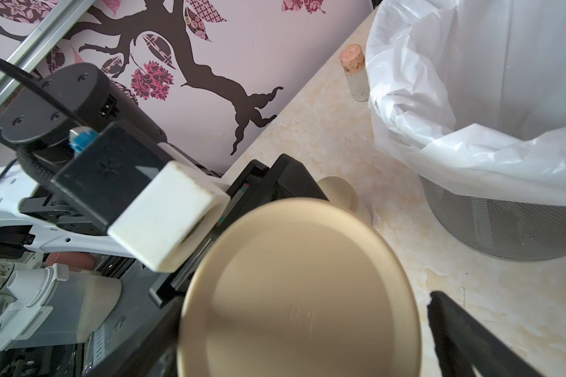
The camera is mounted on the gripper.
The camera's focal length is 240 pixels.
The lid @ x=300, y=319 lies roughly 1.3 centimetres from the fingertips.
